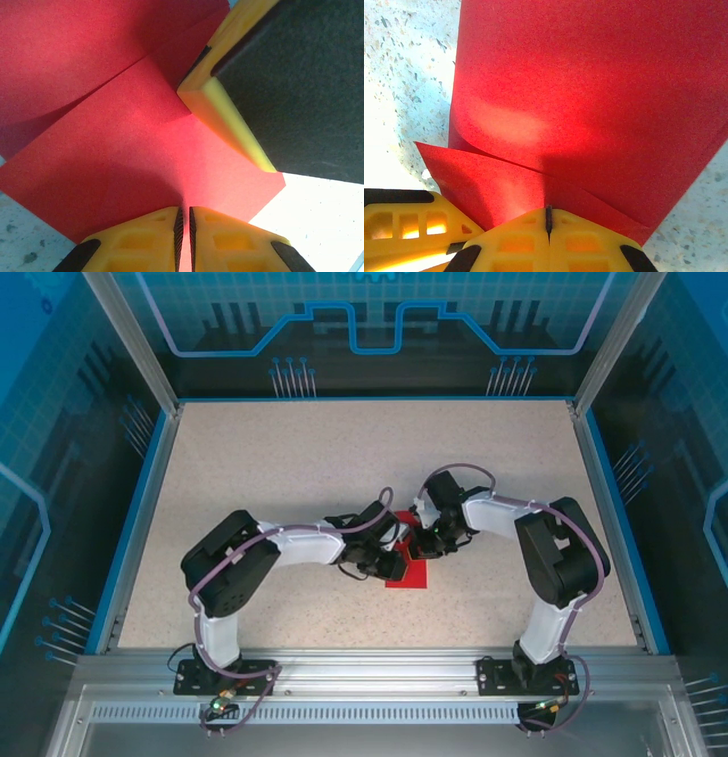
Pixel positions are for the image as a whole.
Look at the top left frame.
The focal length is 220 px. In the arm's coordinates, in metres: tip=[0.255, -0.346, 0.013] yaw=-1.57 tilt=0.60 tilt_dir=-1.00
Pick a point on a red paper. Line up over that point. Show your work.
Red paper: at (113, 153)
Spot straight below the gripper: (184, 216)
Error right in the picture ≈ -0.028 m
Error up in the picture ≈ 0.031 m
Picture right, in the arm's axes = (cos(yaw), sin(yaw)) = (cos(-1.57), sin(-1.57)) = (0.001, -1.000)
Picture up, in the arm's axes = (-sin(yaw), cos(yaw)) = (1.000, 0.001)
Move = error right × picture right + error up × picture up = -0.028 × (0.001, -1.000) + 0.031 × (1.000, 0.001) = (0.031, 0.028) m
New position = tip + move = (0.255, -0.346) + (0.031, 0.028) = (0.286, -0.318) m
Length of the move = √(0.031² + 0.028²) = 0.042 m
Lined up to begin with (within 0.02 m)? 0.042 ≥ 0.02, so no
